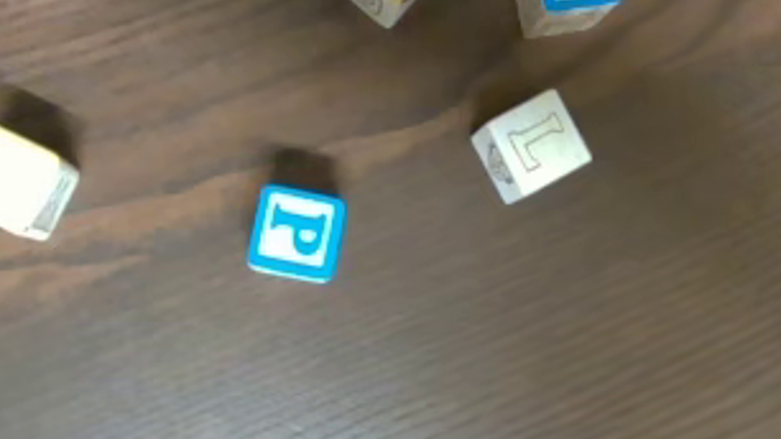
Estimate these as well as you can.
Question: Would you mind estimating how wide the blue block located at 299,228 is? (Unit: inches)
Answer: 1.2 inches wide.

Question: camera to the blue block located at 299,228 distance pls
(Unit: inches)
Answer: 11.6 inches from the camera.

